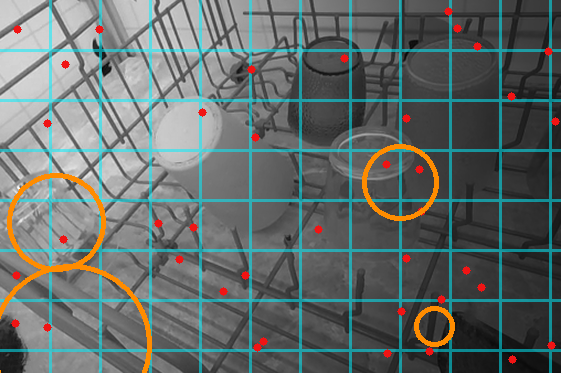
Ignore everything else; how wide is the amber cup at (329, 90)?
My estimate is 0.065 m.
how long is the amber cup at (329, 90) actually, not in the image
It's about 0.098 m long.
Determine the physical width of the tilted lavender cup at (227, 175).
About 0.071 m.
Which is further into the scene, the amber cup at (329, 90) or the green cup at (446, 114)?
The amber cup is deeper.
